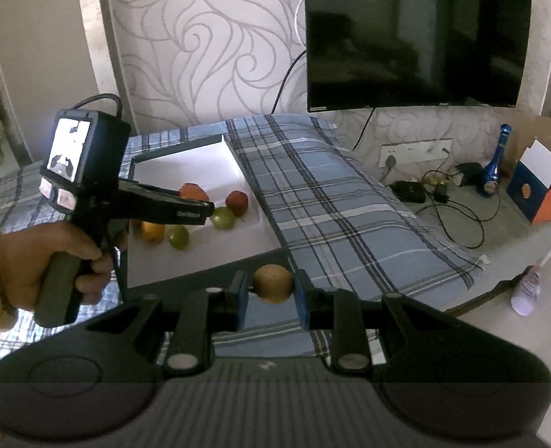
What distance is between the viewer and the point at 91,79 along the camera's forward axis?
0.530 metres

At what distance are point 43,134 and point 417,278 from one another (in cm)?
88.0

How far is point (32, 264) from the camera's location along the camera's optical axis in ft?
0.536

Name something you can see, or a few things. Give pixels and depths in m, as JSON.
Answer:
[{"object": "plaid cloth", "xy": [326, 216], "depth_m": 0.382}]

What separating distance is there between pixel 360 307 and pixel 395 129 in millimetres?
936

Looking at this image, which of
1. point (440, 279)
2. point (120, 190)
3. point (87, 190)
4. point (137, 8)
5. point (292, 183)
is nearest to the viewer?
point (87, 190)

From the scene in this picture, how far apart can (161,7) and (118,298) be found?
0.632 m

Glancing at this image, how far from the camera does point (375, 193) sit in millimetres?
429

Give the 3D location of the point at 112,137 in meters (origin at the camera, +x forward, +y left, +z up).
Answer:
(0.181, 0.119, 0.061)

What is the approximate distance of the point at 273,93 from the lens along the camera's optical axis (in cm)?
72.5

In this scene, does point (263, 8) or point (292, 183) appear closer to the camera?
point (292, 183)

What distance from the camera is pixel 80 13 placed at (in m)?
0.416

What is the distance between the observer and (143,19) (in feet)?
1.680

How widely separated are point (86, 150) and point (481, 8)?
41.26 inches

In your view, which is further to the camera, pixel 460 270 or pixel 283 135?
pixel 283 135

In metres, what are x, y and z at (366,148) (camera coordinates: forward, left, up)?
(0.901, -0.300, 0.244)

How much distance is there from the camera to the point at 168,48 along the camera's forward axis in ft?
1.908

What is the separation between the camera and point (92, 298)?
21.0 centimetres
